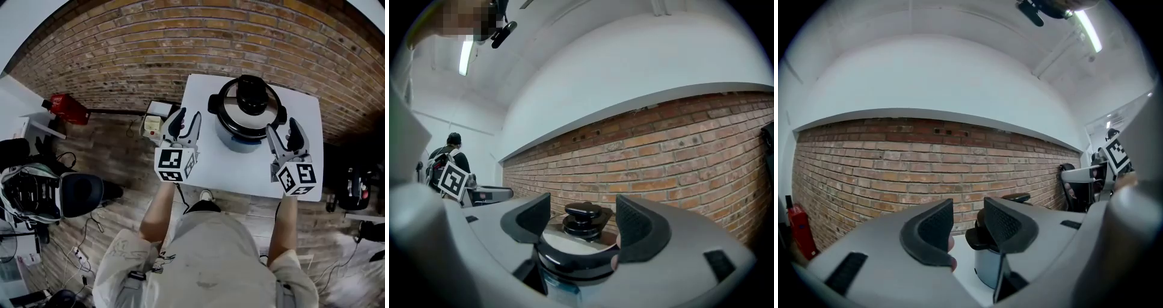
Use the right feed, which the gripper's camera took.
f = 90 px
Between pixel (1010, 129) and pixel (904, 122), how far is it (millimeters)? Tell me briefly.

Pixel (1010, 129) lies at a distance from pixel (904, 122) of about 745 millimetres.

Pixel (1037, 81) and pixel (995, 146): distance (millimeters)? Tell me briefly.

The distance separating pixel (1037, 81) and pixel (995, 146) is roughly 1598 millimetres.

Need to know the nearer one: pixel (1037, 81) or pixel (1026, 175). Tell me briefly.

Of pixel (1026, 175) and pixel (1037, 81), the one nearer the lens is pixel (1026, 175).

What's the distance from my viewpoint to pixel (906, 212) (millimeters)? Tell me briefly.

From where the picture was taken, pixel (906, 212) is about 64 millimetres away.

Would you say pixel (1010, 129) lies more than 340 millimetres from where the camera is? Answer yes or no.

yes

How far off is pixel (904, 122) from whoever took this picture (millimeters)? Tell me briefly.

Measured from the camera, pixel (904, 122) is 507 millimetres away.

How far from pixel (1026, 175) is pixel (906, 212) (millimeters)? Tell me briefly.

A straight line from pixel (906, 212) to pixel (1026, 175) would be 824 millimetres long.

